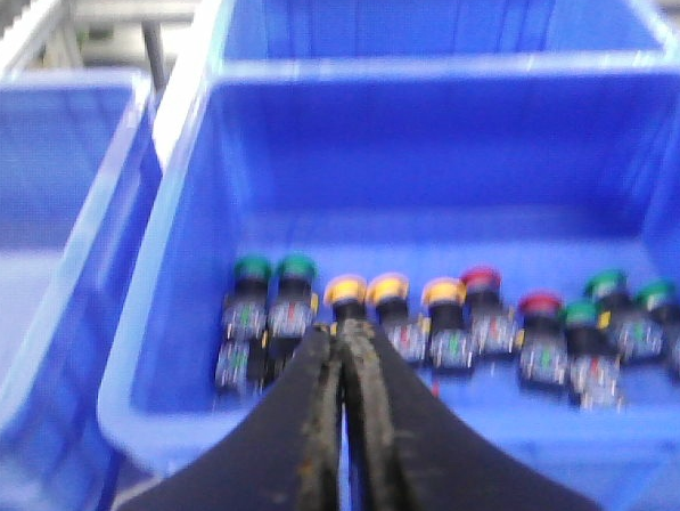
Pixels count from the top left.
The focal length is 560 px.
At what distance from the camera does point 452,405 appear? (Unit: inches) 17.5 inches.
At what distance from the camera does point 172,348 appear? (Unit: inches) 13.6 inches.
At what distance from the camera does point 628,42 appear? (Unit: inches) 21.9 inches.
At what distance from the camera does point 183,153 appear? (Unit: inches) 15.7 inches.
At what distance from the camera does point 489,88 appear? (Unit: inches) 18.8 inches.
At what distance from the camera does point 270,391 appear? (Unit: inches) 3.6 inches.
